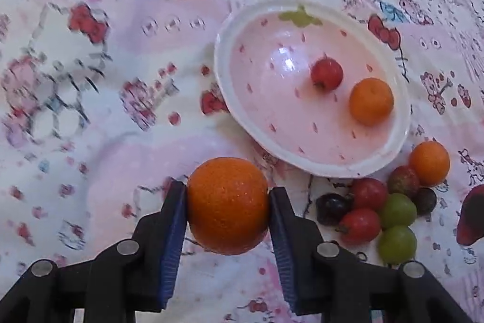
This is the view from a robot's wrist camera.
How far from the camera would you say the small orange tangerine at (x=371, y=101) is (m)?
It's about 0.239 metres away.
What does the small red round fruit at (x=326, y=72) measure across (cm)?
Around 3.1 centimetres across.
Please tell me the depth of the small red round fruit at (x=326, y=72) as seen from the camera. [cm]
Roughly 25.4 centimetres from the viewpoint.
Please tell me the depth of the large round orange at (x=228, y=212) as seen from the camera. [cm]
Estimated at 10.6 centimetres.
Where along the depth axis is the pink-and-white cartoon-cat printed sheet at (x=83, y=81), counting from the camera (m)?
The camera is 0.222 metres from the pink-and-white cartoon-cat printed sheet at (x=83, y=81).
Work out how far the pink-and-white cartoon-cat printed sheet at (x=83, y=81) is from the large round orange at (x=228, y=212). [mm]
180 millimetres
